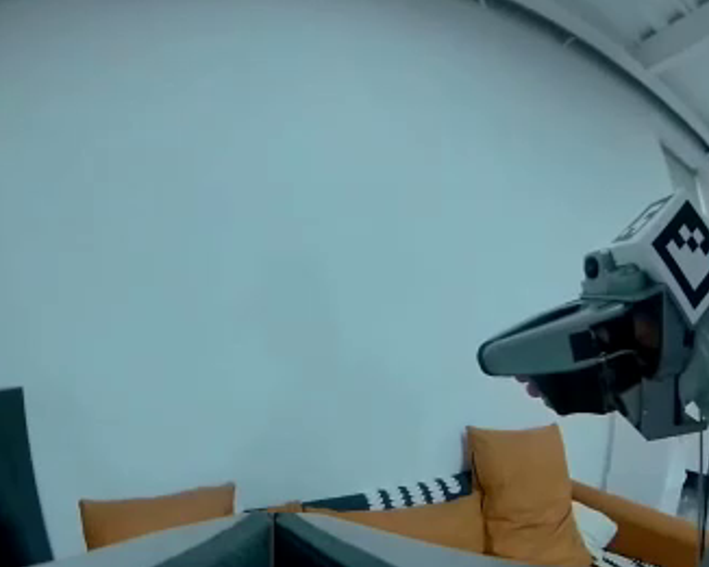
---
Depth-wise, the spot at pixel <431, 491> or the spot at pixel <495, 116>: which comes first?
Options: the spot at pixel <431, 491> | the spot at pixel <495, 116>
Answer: the spot at pixel <431, 491>
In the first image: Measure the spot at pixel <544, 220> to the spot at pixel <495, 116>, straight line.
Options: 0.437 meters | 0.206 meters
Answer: 0.437 meters
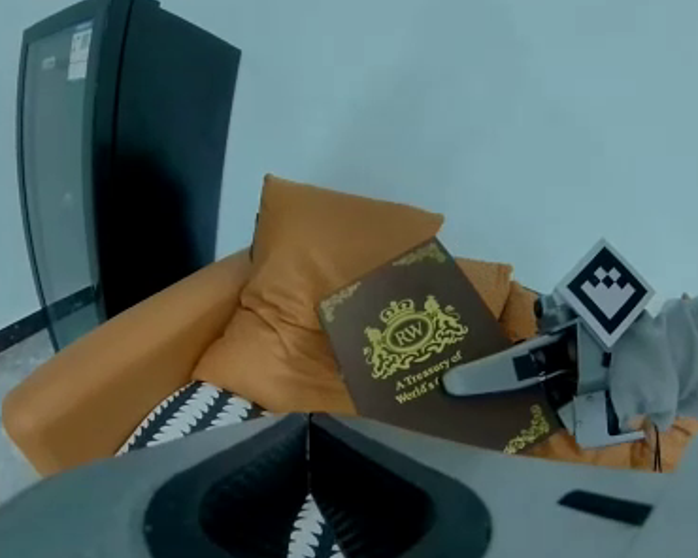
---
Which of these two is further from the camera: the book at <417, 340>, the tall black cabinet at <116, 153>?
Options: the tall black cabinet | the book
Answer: the tall black cabinet
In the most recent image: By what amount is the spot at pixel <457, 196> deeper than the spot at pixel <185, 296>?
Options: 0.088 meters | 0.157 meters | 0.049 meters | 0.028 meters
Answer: 0.157 meters
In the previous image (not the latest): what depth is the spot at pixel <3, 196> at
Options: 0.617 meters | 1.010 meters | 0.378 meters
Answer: 0.617 meters
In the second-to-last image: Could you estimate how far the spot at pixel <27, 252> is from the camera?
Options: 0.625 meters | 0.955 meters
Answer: 0.625 meters
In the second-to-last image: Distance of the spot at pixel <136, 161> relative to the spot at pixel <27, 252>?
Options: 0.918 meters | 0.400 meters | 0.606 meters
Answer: 0.400 meters
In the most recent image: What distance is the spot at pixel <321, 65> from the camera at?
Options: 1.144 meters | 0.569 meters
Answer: 0.569 meters
